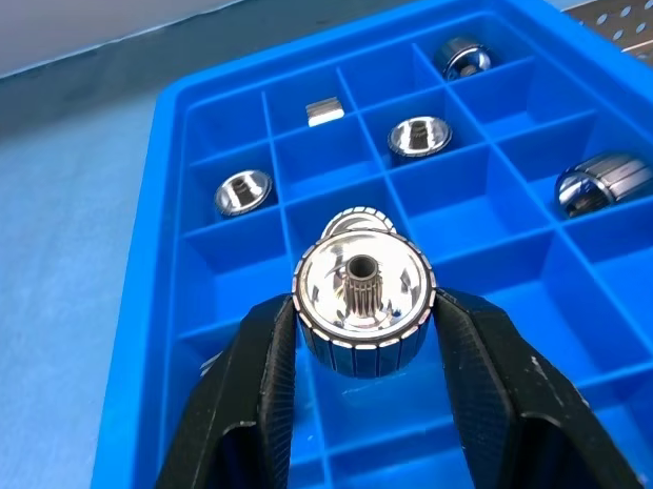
extra camera distance the point at (123, 368) compared to the roller at (363, 296) = 3.2 cm
the point at (467, 300) or the point at (264, 209) nearer camera = the point at (467, 300)
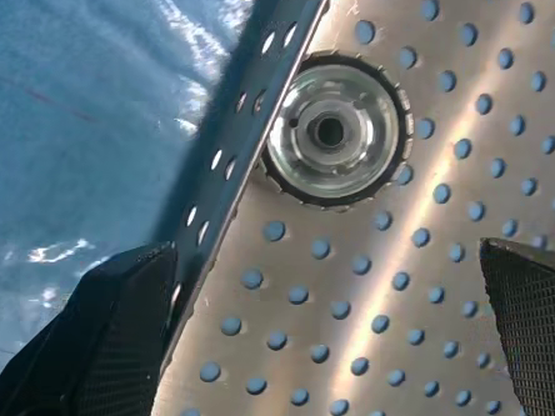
extra camera distance the point at (334, 169) compared to the point at (113, 349) = 12.4 cm
the point at (133, 19) or the point at (473, 48) nearer camera = the point at (133, 19)
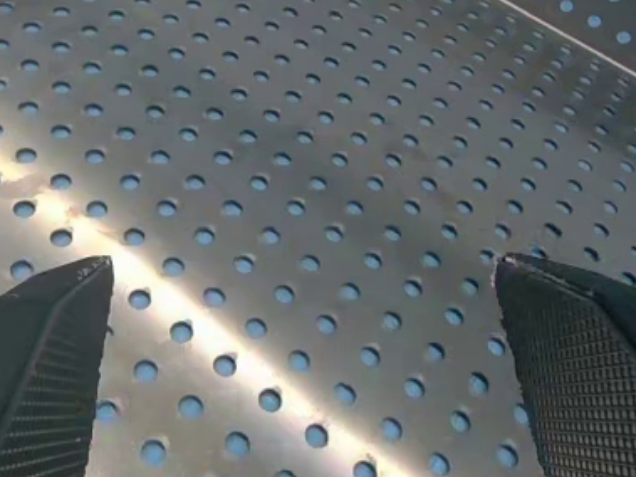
extra camera distance the point at (596, 71) compared to the point at (158, 153) = 13.3 cm
the point at (625, 420) or the perforated floor at (254, 185) nearer camera = the point at (625, 420)
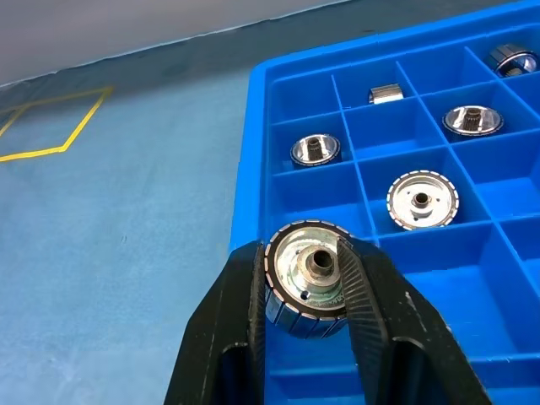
extra camera distance the point at (70, 362) compared to the roller at (308, 274) = 8.6 cm
the point at (349, 269) or the point at (107, 112) nearer camera = the point at (349, 269)
